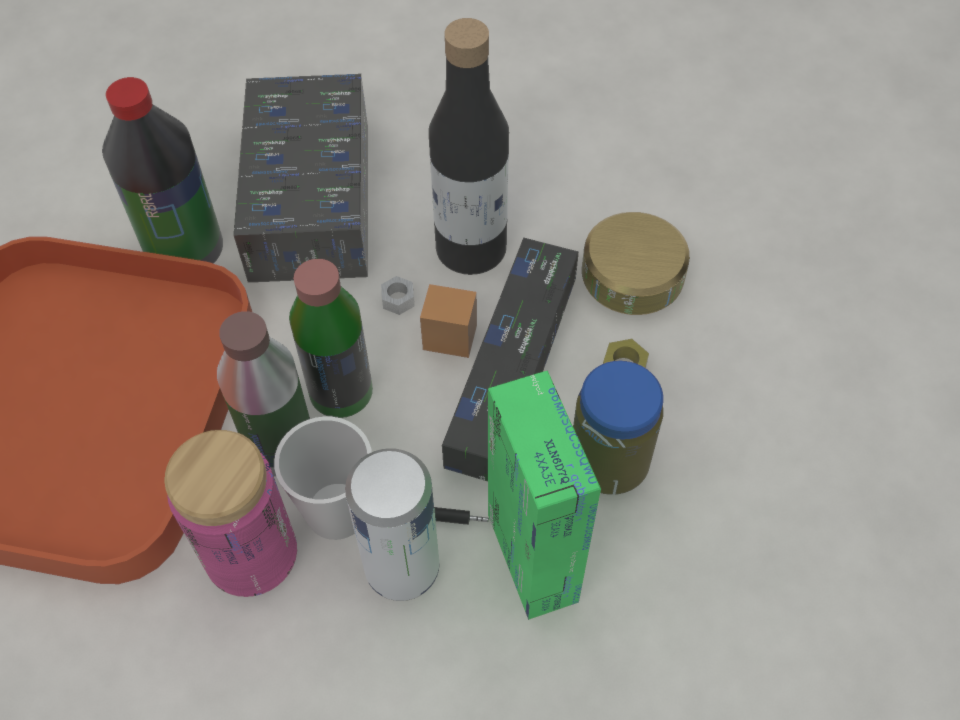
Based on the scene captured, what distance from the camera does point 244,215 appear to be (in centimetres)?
88.7

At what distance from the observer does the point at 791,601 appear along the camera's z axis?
2.565 feet

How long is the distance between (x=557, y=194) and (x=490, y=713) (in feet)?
1.476

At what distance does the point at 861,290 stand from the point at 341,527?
1.528 feet

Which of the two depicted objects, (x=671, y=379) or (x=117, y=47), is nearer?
(x=671, y=379)

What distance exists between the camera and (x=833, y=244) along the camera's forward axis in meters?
0.948

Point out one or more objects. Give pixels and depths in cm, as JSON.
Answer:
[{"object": "box", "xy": [303, 176], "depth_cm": 90.8}]

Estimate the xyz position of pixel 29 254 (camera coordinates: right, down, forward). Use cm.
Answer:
(-37.1, -8.7, 92.6)

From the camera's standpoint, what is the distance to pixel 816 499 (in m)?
0.823

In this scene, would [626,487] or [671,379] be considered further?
[671,379]

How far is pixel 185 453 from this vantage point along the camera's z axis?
696 millimetres

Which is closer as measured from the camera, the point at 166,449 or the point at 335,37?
the point at 166,449

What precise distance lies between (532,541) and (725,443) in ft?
0.789

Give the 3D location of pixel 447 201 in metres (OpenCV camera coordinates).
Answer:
(-0.025, -0.122, 0.863)

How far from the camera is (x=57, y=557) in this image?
767 mm

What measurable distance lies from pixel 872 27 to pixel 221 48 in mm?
628

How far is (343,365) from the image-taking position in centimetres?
80.2

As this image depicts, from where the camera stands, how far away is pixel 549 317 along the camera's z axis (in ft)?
2.834
